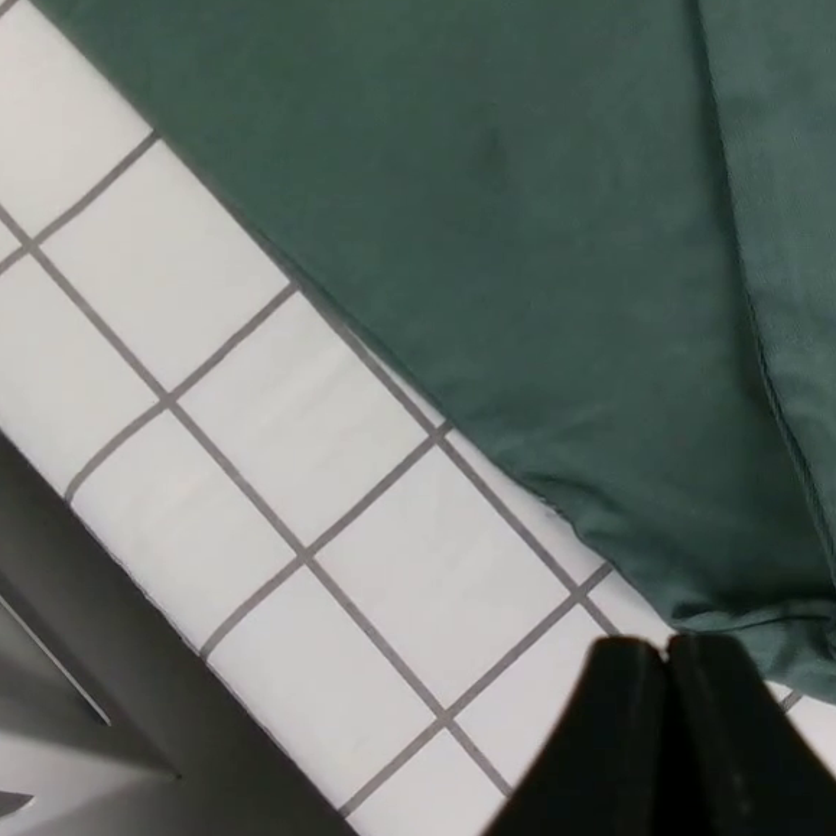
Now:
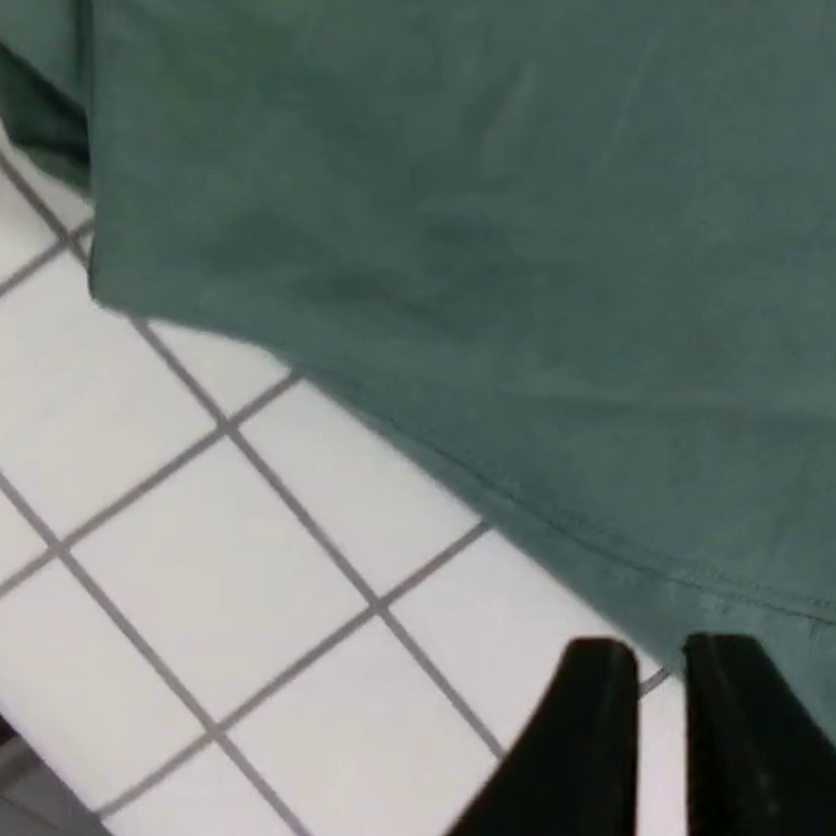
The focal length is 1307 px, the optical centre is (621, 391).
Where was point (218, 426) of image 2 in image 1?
[570, 594]
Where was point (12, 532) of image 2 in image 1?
[403, 700]
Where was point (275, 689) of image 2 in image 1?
out of view
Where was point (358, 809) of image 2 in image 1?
out of view
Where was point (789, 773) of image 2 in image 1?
on the gripper
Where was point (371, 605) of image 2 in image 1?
hidden
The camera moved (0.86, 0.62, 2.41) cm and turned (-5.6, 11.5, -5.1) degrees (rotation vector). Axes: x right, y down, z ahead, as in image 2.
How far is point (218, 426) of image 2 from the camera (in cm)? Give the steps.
Same point in image 1: (570, 594)
Lens distortion: small
Without the rotation = (570, 594) rotated by (5.6, -11.5, 5.1) degrees = (291, 451)
Parallax in x = 291 - 218 = 73 px
Pixels from centre = 291 - 621 = -330 px
Depth = (focal length × move right - pixels from centre × move ahead) / parallax = (1307 × 0.86 - (-330) × 2.41) / 73 = (1124.02 - (-795.3)) / 73 = 1919.32 / 73 = 26.3 cm
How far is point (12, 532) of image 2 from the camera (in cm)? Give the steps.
Same point in image 1: (403, 700)
Lens distortion: small
Without the rotation = (403, 700) rotated by (5.6, -11.5, 5.1) degrees = (104, 548)
Parallax in x = 104 - 12 = 92 px
Pixels from centre = 104 - 621 = -517 px
Depth = (focal length × move right - pixels from centre × move ahead) / parallax = (1307 × 0.86 - (-517) × 2.41) / 92 = (1124.02 - (-1245.97)) / 92 = 2369.99 / 92 = 25.8 cm
